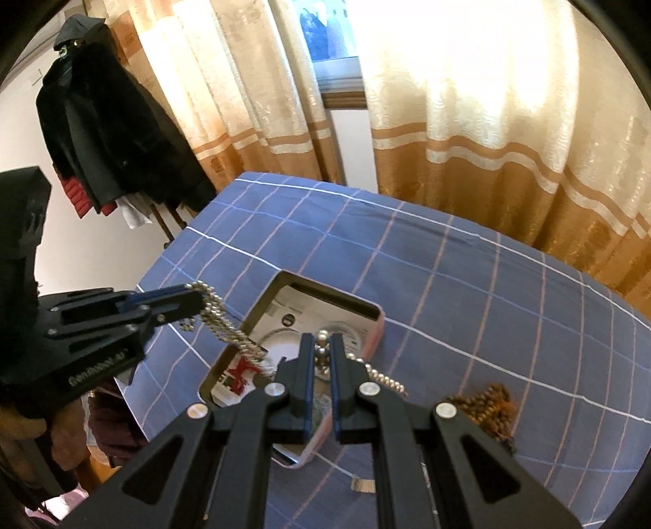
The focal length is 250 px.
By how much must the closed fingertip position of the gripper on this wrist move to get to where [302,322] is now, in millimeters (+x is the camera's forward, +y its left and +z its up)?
(197, 22, -22)

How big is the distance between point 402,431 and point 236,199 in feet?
1.890

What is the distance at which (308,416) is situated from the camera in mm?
73

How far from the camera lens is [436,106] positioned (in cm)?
41.3

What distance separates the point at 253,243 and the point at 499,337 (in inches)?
16.28

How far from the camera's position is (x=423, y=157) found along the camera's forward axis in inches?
25.20

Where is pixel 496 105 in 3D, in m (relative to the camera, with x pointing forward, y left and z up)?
(0.345, -0.398, 0.383)

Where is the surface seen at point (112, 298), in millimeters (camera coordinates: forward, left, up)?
(127, 141, -14)

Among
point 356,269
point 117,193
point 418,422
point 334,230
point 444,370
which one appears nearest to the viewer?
point 418,422

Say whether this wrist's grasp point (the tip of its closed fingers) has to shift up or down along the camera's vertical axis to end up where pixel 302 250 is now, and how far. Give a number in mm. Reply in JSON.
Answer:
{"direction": "up", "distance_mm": 80}

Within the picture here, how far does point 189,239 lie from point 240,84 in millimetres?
534

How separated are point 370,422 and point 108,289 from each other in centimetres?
19.2

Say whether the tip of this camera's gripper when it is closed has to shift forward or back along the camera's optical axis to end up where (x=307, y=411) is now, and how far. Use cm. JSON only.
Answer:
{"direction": "back", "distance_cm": 5.5}

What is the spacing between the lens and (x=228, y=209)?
1.715 feet

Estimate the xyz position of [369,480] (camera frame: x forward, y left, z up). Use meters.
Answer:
(0.190, -0.052, -0.209)

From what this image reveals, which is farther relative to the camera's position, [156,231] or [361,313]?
[156,231]

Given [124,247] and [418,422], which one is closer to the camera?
[418,422]

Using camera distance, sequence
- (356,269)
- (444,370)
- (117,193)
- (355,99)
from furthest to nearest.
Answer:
1. (117,193)
2. (355,99)
3. (356,269)
4. (444,370)

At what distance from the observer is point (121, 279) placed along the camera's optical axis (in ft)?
3.737

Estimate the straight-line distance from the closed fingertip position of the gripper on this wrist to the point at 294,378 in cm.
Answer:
4.2

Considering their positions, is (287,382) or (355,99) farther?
(355,99)

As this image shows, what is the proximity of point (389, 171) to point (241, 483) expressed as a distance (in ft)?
2.569

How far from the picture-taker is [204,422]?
6.1cm

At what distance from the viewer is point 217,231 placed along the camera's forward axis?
1.597ft

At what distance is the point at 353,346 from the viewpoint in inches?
11.48

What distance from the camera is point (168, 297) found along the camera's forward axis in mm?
139

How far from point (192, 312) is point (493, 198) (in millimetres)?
759
